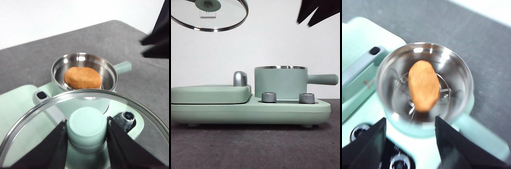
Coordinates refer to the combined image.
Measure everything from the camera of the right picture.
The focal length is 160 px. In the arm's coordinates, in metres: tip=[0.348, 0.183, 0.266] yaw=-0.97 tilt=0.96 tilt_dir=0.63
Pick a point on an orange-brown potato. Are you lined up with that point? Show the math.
Orange-brown potato: at (424, 85)
Spot straight below the gripper: (413, 159)
Gap right in the image ≈ 0.018 m
Gap up in the image ≈ 0.092 m
Image right, in the arm's axes = (cos(yaw), sin(yaw)) = (cos(-0.97), sin(-0.97)) = (0.565, -0.825)
Image up, in the arm's axes = (-sin(yaw), cos(yaw)) = (0.825, 0.565)
Move = gap right * image right + gap up * image up = 0.018 * (0.565, -0.825) + 0.092 * (0.825, 0.565) = (0.086, 0.037) m
Goal = tip + move = (0.348, 0.183) + (0.086, 0.037) = (0.434, 0.220) m
Distance to move = sqrt(0.086^2 + 0.037^2) = 0.094 m
Lined up (within 0.02 m)? 0.094 >= 0.02, so no
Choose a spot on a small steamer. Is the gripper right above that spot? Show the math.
Small steamer: at (456, 77)
Spot straight below the gripper: (413, 159)
Gap right in the image ≈ 0.075 m
Gap up in the image ≈ 0.115 m
Image right, in the arm's axes = (cos(yaw), sin(yaw)) = (cos(-0.97), sin(-0.97)) = (0.565, -0.825)
Image up, in the arm's axes = (-sin(yaw), cos(yaw)) = (0.825, 0.565)
Move = gap right * image right + gap up * image up = 0.075 * (0.565, -0.825) + 0.115 * (0.825, 0.565) = (0.137, 0.003) m
Goal = tip + move = (0.348, 0.183) + (0.137, 0.003) = (0.485, 0.186) m
Distance to move = sqrt(0.137^2 + 0.003^2) = 0.137 m
Lined up (within 0.02 m)? 0.137 >= 0.02, so no
